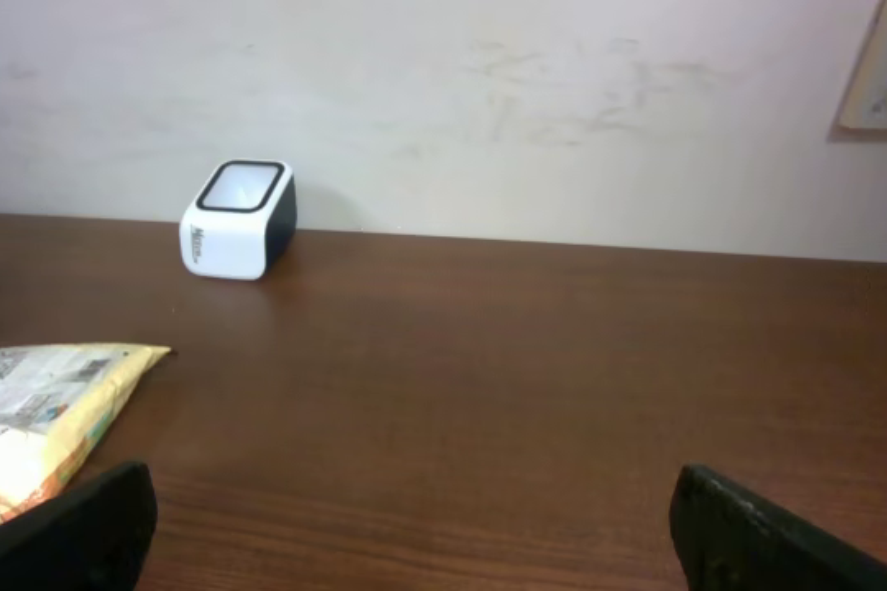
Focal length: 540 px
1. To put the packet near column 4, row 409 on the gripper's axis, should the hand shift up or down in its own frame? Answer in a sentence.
Move down.
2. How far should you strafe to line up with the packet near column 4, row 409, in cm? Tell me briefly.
About 24.5 centimetres left.
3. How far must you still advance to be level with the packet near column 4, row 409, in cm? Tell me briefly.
Around 18.5 centimetres to go.
